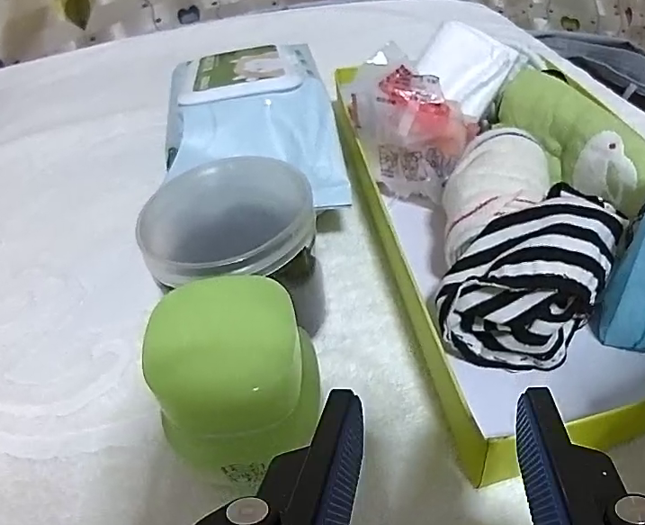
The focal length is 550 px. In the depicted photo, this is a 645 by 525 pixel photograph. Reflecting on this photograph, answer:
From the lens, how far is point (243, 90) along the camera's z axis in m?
0.258

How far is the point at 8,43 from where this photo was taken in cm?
59.6

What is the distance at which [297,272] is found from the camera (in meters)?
0.206

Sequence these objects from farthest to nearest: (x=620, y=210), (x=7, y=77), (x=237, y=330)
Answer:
1. (x=7, y=77)
2. (x=620, y=210)
3. (x=237, y=330)

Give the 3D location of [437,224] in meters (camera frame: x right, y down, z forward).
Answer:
(0.057, -0.019, 0.271)

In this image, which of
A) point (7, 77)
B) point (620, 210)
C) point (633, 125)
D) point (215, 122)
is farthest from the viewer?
point (7, 77)

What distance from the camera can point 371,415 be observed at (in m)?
0.199

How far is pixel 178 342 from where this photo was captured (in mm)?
157

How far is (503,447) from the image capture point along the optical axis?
0.497 ft

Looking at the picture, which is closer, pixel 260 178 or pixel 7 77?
pixel 260 178

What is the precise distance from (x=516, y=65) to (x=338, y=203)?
0.413 feet

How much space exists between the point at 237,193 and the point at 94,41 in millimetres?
608

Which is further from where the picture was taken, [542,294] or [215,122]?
[215,122]

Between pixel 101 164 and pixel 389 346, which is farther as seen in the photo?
pixel 101 164

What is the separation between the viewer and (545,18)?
860mm

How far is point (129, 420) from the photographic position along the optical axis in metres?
0.208

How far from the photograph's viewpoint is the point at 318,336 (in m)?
0.229

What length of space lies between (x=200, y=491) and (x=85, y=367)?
8.5 centimetres

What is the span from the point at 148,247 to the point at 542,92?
0.646ft

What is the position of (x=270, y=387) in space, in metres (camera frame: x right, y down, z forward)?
(-0.015, 0.034, 0.148)

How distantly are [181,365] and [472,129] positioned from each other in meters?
0.188

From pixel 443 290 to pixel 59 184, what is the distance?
27.8 cm

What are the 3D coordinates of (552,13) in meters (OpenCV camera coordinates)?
(0.392, -0.447, 0.853)
